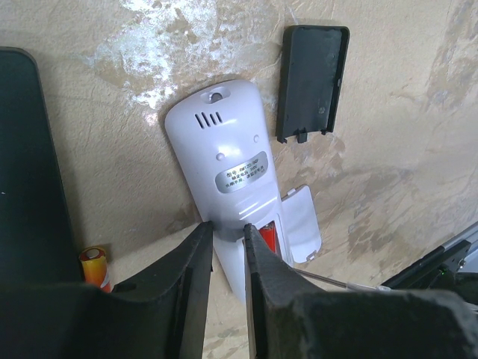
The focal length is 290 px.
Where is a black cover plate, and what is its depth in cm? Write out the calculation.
Location: (313, 82)
Endpoints: (308, 132), (317, 25)
Span in the image = sqrt((317 - 308)**2 + (132 - 25)**2) = 107 px
Actual span ~ 5.4 cm
Depth = focal length * actual span / span in the image = 290 * 5.4 / 107 = 14.6 cm
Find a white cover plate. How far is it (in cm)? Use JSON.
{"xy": [302, 224], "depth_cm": 20.2}
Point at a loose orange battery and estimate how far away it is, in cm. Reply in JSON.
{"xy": [95, 265], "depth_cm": 12.4}
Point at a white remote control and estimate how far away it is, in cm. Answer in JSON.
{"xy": [224, 149], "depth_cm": 12.2}
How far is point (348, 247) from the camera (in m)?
0.264
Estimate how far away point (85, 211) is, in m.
0.122
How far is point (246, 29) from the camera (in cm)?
12.5
